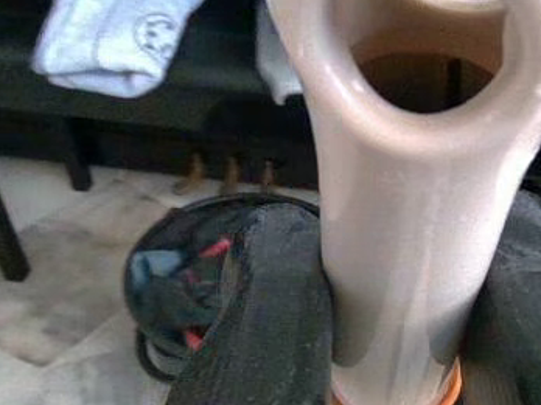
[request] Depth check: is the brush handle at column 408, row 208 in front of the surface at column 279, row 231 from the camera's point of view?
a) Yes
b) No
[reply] a) Yes
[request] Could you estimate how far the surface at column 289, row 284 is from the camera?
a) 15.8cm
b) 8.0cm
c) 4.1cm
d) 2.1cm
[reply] b) 8.0cm
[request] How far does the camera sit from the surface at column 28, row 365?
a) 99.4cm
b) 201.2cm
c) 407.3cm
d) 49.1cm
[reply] a) 99.4cm
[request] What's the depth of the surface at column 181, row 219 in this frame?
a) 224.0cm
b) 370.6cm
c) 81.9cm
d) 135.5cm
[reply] c) 81.9cm
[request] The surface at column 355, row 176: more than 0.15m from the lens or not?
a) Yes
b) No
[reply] b) No
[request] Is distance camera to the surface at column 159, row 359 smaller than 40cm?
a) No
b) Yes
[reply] a) No
